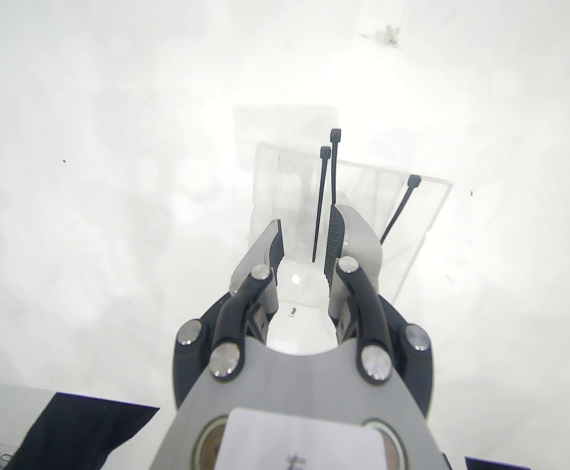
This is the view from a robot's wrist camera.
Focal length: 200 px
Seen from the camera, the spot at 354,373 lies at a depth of 0.065 m.
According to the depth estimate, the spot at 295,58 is 0.115 m from the camera.
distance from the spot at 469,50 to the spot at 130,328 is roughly 0.357 m
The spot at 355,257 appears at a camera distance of 0.077 m.
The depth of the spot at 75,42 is 0.121 m.
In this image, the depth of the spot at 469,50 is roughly 0.106 m.
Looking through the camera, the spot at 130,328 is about 0.211 m away.
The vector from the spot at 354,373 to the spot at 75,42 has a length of 0.231 m.
